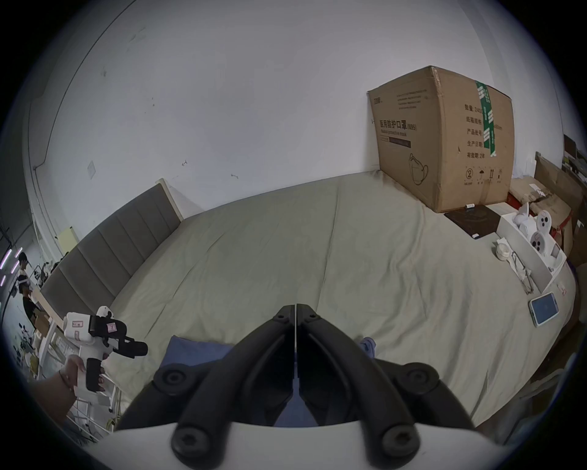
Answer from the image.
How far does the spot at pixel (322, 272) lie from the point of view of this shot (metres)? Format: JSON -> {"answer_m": 0.416}
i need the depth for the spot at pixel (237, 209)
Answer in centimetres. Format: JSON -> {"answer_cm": 96.7}
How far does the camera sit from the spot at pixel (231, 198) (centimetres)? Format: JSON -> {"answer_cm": 114.8}
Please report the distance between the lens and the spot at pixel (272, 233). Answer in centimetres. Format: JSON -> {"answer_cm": 63.5}
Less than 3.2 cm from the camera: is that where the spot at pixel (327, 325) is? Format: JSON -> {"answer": false}
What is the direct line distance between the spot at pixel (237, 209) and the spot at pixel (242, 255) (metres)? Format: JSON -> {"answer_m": 0.478}
